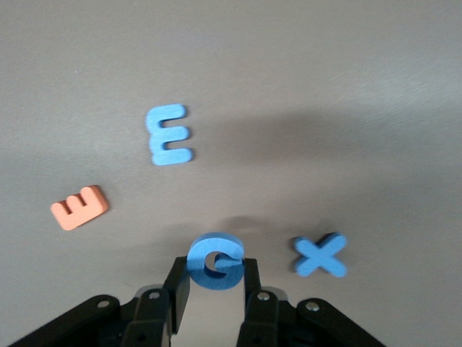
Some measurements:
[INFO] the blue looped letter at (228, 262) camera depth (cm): 15.3
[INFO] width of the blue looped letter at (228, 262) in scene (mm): 30
